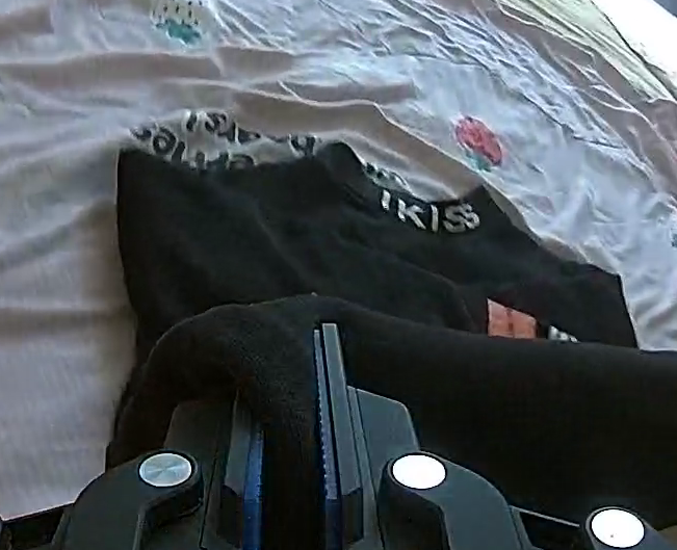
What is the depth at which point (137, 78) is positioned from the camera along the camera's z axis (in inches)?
16.02

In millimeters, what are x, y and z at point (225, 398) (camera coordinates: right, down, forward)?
(-18, 20, 100)

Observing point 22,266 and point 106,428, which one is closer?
point 106,428

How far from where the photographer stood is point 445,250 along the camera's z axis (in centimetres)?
44.6

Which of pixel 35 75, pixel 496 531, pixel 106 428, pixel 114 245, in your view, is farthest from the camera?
pixel 35 75

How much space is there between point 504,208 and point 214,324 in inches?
17.72

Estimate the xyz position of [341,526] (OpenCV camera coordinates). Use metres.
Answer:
(0.001, 0.031, 0.075)

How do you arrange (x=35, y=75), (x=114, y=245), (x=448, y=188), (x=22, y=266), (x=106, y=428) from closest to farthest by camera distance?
(x=106, y=428)
(x=22, y=266)
(x=114, y=245)
(x=35, y=75)
(x=448, y=188)

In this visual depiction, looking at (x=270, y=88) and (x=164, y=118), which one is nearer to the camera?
(x=164, y=118)

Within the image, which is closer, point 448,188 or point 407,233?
point 407,233

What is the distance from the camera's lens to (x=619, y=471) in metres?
0.150

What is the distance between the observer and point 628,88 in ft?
2.931

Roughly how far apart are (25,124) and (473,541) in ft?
1.165

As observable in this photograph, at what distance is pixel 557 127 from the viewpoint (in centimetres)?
69.7

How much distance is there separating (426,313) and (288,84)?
208mm

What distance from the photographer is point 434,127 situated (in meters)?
0.566

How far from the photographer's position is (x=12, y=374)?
0.810ft

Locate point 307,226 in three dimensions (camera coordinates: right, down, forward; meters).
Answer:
(-0.018, -0.029, 0.377)

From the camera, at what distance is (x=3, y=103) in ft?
1.107

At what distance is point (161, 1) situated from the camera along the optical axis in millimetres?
473

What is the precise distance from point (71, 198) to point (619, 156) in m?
0.652

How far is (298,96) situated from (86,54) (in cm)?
16.6

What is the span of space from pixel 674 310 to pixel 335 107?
38.9cm
